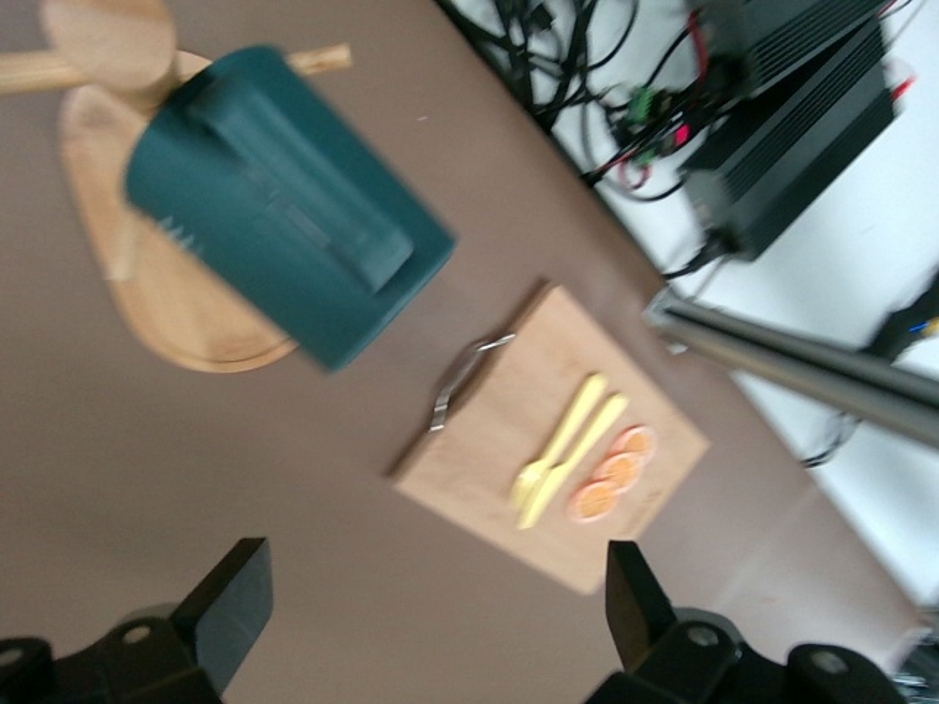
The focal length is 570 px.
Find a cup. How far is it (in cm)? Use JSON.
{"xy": [279, 207], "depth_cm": 17.7}
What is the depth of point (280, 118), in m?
0.168
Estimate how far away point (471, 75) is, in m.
0.448
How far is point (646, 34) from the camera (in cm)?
51.1
